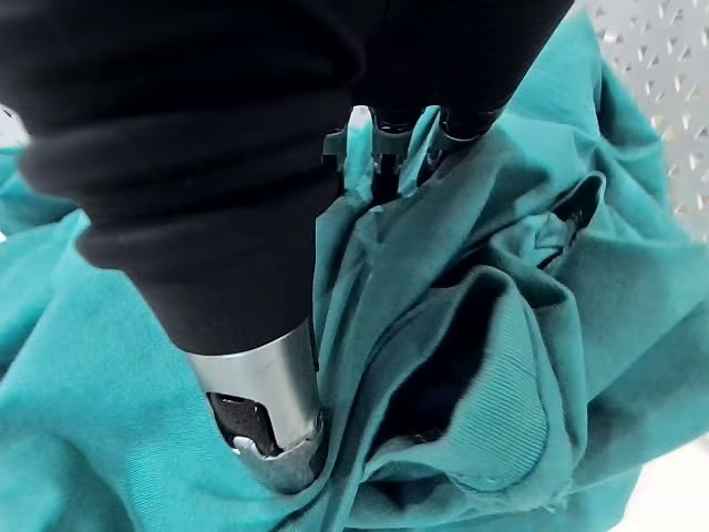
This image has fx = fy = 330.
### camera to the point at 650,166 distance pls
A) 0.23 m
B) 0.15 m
B

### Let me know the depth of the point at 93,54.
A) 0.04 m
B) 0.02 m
A

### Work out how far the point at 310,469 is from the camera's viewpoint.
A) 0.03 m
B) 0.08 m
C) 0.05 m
B

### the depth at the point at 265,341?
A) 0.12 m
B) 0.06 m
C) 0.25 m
B

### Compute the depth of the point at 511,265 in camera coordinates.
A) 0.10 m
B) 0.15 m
A

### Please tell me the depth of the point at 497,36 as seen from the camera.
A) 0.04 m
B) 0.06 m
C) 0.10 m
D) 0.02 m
B

